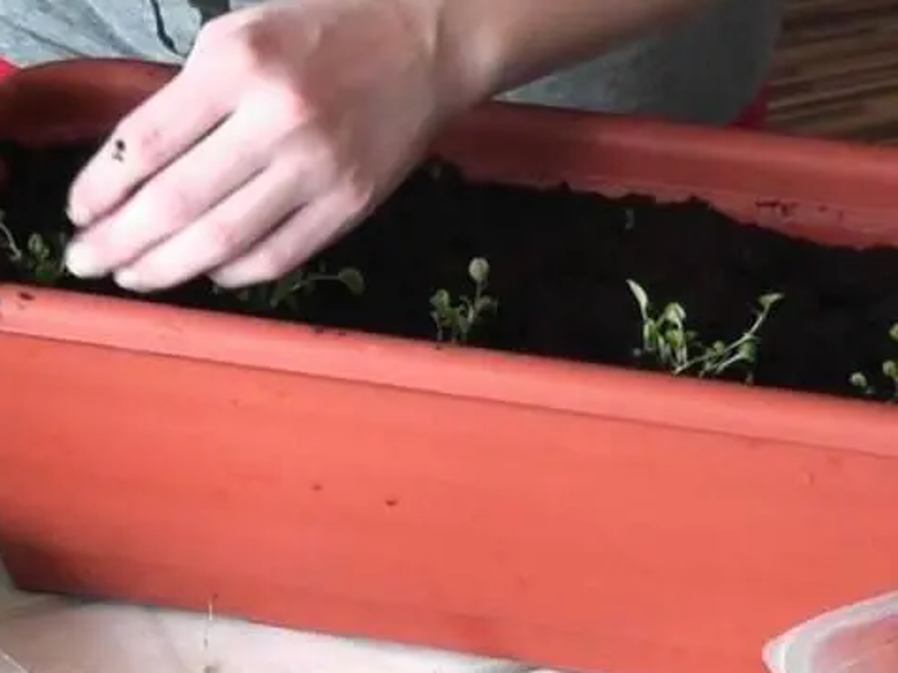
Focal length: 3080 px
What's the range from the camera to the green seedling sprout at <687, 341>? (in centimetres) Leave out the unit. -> 104.3
